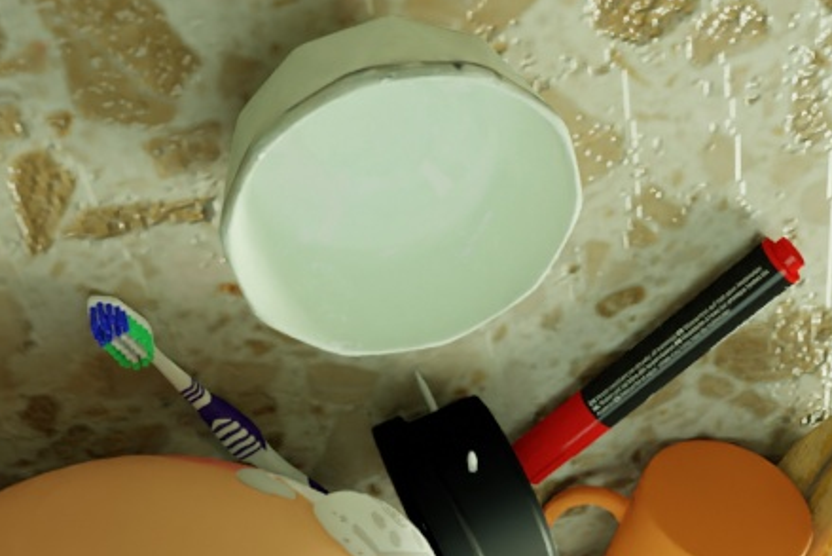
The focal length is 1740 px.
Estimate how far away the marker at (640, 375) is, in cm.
70.8
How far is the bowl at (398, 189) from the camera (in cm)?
56.8
